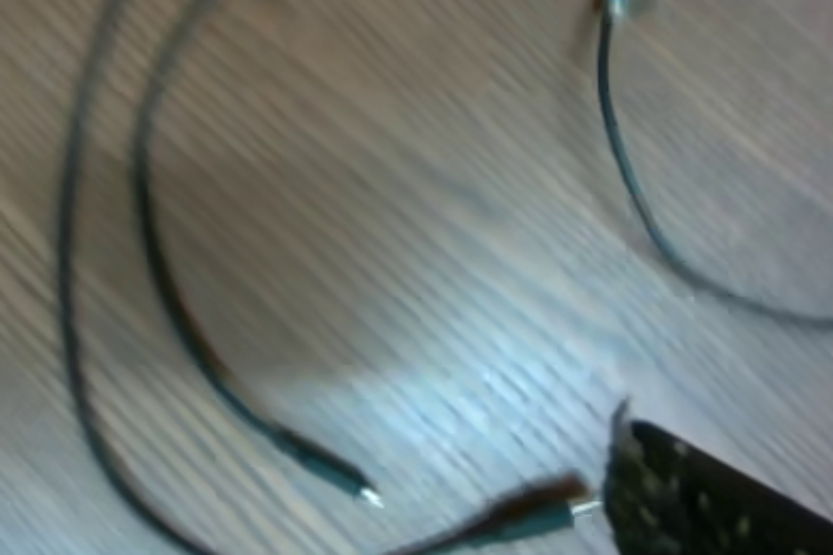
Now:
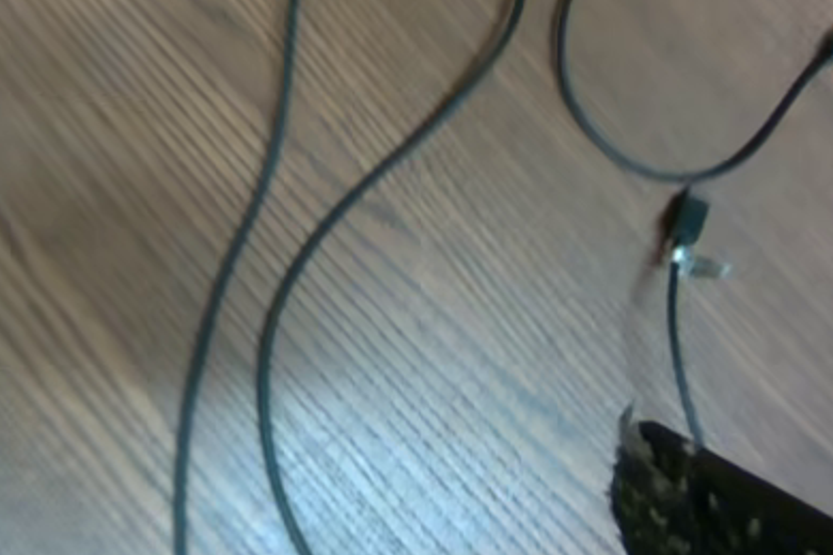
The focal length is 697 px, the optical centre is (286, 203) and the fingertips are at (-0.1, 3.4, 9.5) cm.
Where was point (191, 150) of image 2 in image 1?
out of view
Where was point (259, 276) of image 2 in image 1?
[126, 73]
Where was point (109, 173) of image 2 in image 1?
out of view
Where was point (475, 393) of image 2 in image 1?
[376, 175]
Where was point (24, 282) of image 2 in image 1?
out of view
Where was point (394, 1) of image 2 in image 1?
out of view
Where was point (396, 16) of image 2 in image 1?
out of view
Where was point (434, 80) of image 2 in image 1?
out of view
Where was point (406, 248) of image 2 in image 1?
[288, 24]
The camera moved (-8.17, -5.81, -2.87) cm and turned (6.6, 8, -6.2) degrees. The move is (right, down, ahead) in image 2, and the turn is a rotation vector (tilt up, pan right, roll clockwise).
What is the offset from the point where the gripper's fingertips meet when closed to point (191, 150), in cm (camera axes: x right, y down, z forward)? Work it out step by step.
Match in image 1: out of view, so can't triangulate
Depth by eye: about 28.8 cm
Right of the camera = (x - centre x) * depth / focal length = (191 - 286) * 28.8 / 697 = -3.9 cm
Down from the camera = (y - centre y) * depth / focal length = (150 - 203) * 28.8 / 697 = -2.2 cm
Offset = (right, down, depth) - fingertips = (-3.9, -2.2, 28.8) - (-0.1, 3.4, 9.5) = (-3.8, -5.6, 19.3) cm
Between the fingers? no
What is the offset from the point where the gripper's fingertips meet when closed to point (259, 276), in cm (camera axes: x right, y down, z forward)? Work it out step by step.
Match in image 1: (126, 73)
Lens distortion: small
Without the rotation = (126, 73) rotated by (-6.6, -8, 6.2) degrees = (34, 129)
Shift in x = 34 - 259 = -225 px
Pixels from centre = 34 - 286 = -252 px
Depth = (focal length * move right - pixels from centre * move ahead) / shift = (697 * (-8.17) - (-252) * (-2.87)) / (-225) = (-5694.49 - 723.24) / (-225) = -6417.73 / (-225) = 28.5 cm
Right of the camera = (x - centre x) * depth / focal length = (259 - 286) * 28.5 / 697 = -1.1 cm
Down from the camera = (y - centre y) * depth / focal length = (276 - 203) * 28.5 / 697 = 3.0 cm
Offset = (right, down, depth) - fingertips = (-1.1, 3.0, 28.5) - (-0.1, 3.4, 9.5) = (-1.0, -0.4, 19.0) cm
Between the fingers? no
